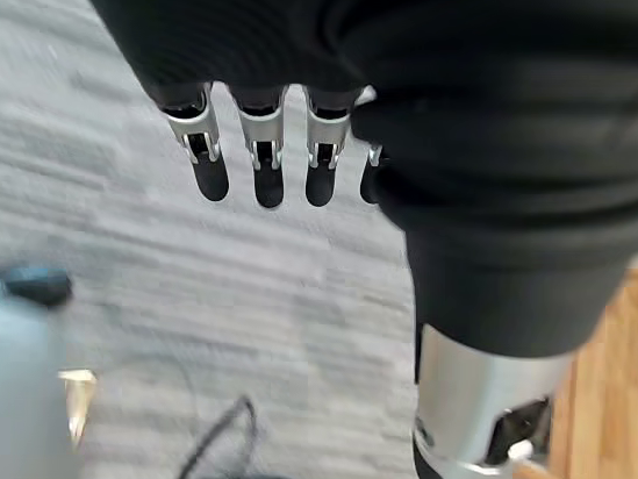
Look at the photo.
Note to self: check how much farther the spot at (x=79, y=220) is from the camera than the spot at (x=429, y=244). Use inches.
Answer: 18.3 in
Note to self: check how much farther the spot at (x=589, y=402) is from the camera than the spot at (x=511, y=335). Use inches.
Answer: 20.1 in
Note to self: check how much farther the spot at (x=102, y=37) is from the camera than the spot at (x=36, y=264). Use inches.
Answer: 3.0 in
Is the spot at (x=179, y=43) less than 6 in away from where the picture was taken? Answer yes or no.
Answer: Yes
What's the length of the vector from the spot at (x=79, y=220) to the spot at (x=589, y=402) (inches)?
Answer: 33.3 in
